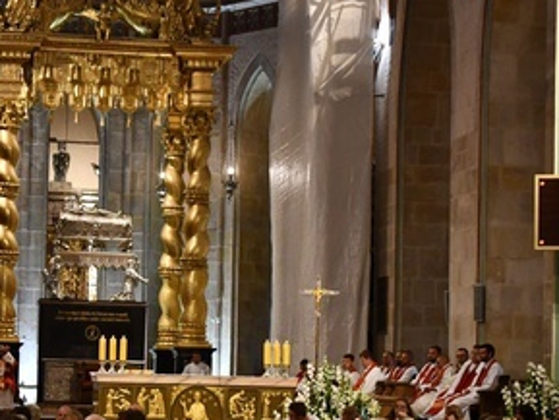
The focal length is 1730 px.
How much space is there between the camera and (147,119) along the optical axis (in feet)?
121

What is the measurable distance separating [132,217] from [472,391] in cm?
1569

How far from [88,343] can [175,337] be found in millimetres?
2784

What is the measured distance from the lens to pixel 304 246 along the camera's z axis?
1139 inches

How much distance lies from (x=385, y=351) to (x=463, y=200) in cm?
409

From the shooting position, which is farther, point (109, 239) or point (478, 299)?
point (109, 239)

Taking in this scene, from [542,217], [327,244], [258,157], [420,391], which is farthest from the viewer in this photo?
[258,157]

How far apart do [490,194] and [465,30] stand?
8.72 ft

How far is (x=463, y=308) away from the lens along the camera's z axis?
25.8m

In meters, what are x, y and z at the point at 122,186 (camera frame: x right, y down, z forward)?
(-3.35, -0.50, 37.03)

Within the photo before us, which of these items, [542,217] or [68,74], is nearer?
[542,217]

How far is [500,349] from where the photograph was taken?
2489 cm

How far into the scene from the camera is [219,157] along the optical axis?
3735 centimetres

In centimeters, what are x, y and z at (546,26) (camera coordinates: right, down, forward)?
(374, -257, 2445)

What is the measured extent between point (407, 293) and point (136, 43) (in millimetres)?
6319

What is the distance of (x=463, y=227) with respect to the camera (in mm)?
25814

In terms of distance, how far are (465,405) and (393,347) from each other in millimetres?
6956

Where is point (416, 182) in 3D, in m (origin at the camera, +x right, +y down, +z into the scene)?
(2.28, -0.45, 28.88)

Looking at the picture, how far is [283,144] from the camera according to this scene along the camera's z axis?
3052 centimetres

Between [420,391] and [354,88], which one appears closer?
[420,391]

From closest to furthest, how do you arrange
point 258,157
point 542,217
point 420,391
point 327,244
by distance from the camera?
point 542,217, point 420,391, point 327,244, point 258,157

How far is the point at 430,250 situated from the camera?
28906 millimetres

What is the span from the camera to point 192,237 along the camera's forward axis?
26.7 metres
